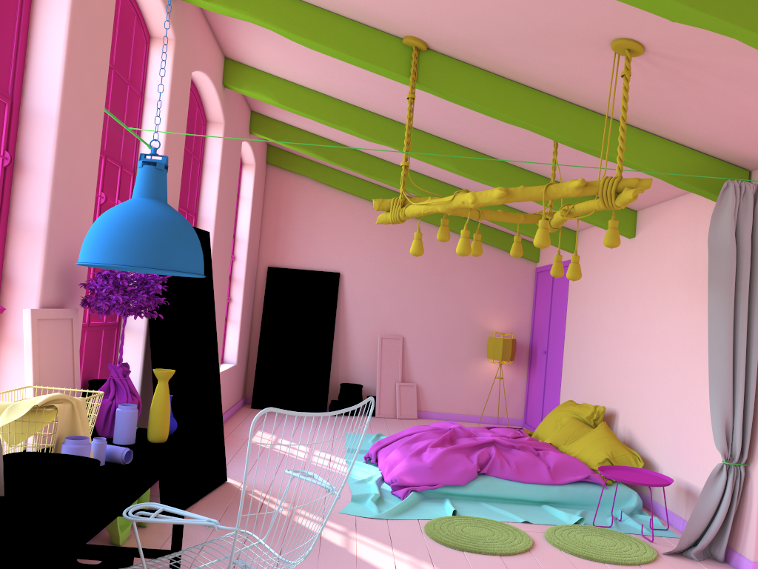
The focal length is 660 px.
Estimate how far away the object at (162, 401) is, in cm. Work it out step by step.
Endpoints: (164, 368), (157, 443)
Physical size: about 40.2 cm
Size in pixels = sqrt((164 - 157)^2 + (443 - 368)^2) = 75 px
Depth = focal length * physical size / size in pixels = 660 * 40.2 / 75 = 353.8 cm
